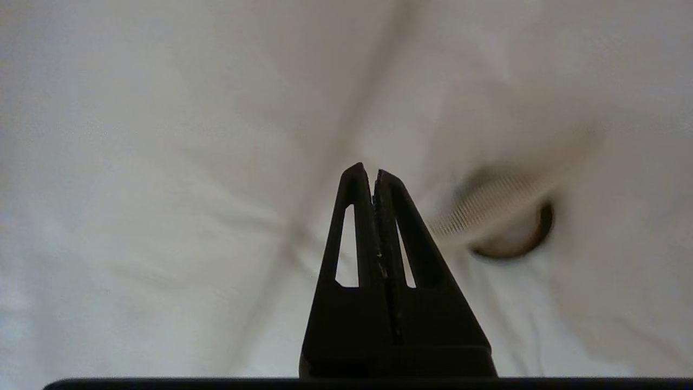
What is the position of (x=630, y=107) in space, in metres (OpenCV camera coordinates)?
(0.160, -0.050, 0.197)

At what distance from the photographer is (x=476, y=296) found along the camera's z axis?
227mm

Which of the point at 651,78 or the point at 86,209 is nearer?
the point at 651,78

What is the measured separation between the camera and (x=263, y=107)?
0.20 meters

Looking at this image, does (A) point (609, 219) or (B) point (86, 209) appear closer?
(A) point (609, 219)

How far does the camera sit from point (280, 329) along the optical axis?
0.973 feet

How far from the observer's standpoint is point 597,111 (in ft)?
0.67

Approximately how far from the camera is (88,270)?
1.071ft

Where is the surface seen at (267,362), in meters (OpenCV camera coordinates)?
(-0.069, 0.145, 0.304)

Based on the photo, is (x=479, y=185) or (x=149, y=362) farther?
(x=149, y=362)

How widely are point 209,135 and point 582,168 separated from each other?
0.22m

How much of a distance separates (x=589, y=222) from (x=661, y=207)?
3.3 centimetres

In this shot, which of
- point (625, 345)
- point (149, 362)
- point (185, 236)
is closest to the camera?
point (625, 345)

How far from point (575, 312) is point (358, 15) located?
0.687 ft

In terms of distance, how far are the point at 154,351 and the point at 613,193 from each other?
34.4cm

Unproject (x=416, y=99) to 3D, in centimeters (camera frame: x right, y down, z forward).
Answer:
(6.0, -8.4, 30.5)

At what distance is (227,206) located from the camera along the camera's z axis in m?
0.22

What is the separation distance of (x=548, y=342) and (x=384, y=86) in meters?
0.19

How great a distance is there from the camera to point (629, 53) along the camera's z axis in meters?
0.20

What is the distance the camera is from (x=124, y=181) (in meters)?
0.23

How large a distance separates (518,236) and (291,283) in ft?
0.56

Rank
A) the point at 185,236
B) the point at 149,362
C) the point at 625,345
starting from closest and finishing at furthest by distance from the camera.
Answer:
the point at 625,345 < the point at 185,236 < the point at 149,362

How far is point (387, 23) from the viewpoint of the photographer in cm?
21.0
